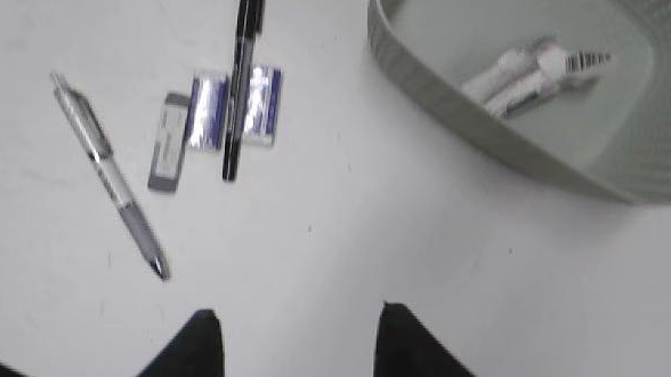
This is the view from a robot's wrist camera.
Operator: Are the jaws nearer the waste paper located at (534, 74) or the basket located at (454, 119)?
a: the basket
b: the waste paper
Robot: a
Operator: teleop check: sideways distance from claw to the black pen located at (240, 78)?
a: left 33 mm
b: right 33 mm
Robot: a
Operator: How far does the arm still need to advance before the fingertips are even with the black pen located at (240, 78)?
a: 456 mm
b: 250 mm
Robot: b
